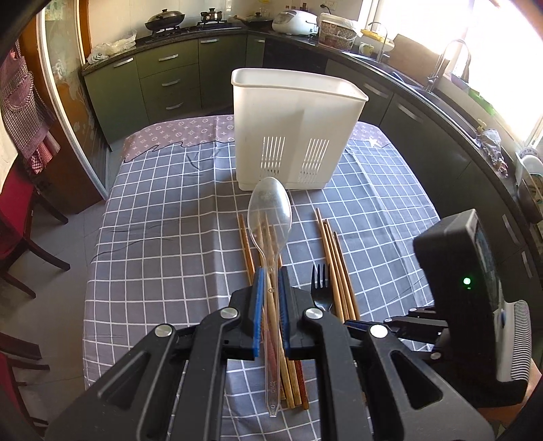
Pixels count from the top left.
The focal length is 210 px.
Does this frame include the white utensil holder? (yes/no)
yes
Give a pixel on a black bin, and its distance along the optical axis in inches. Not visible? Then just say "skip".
skip
